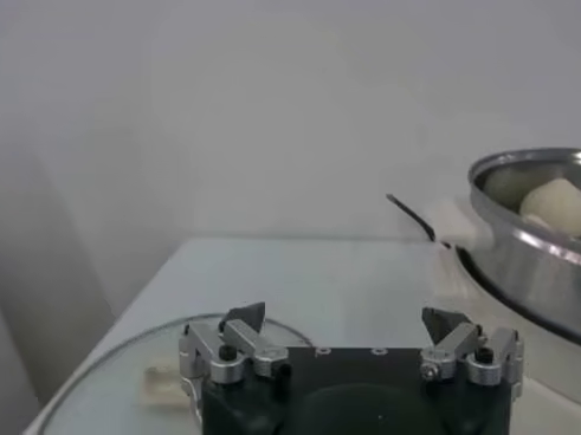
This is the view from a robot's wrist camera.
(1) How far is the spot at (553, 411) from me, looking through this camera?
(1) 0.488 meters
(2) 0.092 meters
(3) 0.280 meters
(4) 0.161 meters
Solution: 3
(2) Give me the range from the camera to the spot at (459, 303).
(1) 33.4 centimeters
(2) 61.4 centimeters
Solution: 1
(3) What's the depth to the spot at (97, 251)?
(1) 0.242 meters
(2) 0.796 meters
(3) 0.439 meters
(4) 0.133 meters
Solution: 2
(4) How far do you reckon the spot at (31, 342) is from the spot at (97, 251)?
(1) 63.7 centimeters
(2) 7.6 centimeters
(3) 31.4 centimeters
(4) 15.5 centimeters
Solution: 3
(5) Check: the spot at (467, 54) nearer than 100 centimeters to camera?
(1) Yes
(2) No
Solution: 1
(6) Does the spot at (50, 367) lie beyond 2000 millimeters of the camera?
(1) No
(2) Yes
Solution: 1
